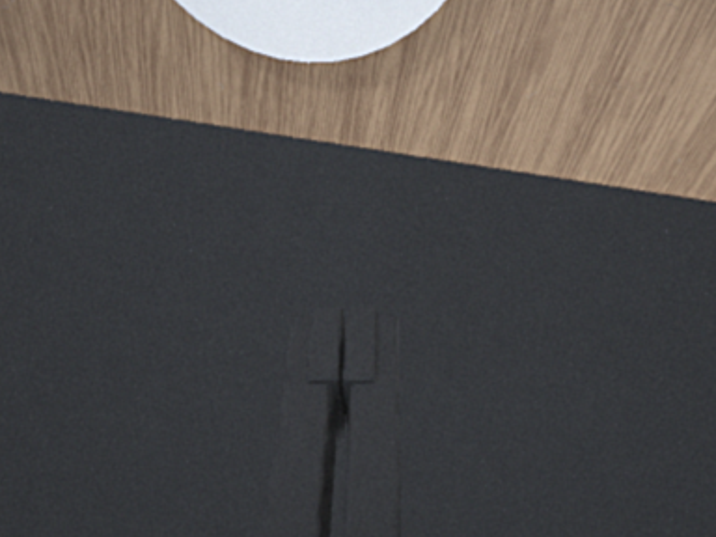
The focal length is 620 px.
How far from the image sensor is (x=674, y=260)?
1.647m

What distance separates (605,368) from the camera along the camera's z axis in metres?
1.978

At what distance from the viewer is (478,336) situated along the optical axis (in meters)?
1.879

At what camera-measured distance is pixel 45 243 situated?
1649 millimetres

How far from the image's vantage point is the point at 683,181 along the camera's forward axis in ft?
1.486

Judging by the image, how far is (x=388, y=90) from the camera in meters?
0.409

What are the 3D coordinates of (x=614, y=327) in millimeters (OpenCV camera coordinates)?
(780, 179, 1840)

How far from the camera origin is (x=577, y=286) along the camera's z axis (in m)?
1.723

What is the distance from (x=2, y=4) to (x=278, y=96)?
0.168m

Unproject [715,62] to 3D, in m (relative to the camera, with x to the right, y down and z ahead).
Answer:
(0.231, -0.133, 0.389)

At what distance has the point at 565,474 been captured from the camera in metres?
2.455

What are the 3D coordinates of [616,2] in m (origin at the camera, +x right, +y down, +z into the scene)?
(0.156, -0.160, 0.365)

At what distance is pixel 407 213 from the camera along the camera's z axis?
1556 millimetres

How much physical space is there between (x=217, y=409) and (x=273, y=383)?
0.844 ft
